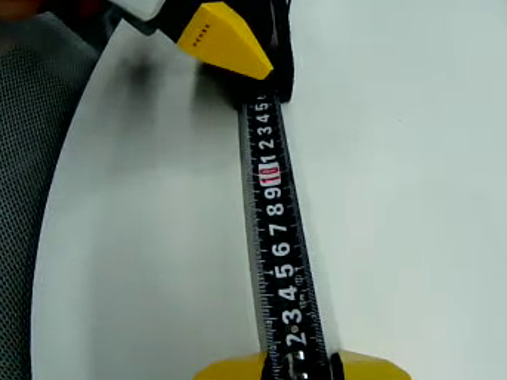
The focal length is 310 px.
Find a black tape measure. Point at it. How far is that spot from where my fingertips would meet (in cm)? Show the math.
Where the fingertips would meet: at (302, 350), depth ≈ 12.5 cm
Black tape measure: at (286, 300), depth ≈ 12.2 cm
Ahead = object depth − fingertip depth = 12.2 − 12.5 = -0.3 cm
Right of the fingertips ≈ -0.7 cm
Down from the fingertips ≈ -2.4 cm
Total distance = √(ahead² + right² + down²) = √((-0.3)² + (-0.7)² + (-2.4)²) = 2.5 cm
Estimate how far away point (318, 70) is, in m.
0.207
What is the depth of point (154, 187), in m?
0.170
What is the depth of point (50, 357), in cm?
12.4
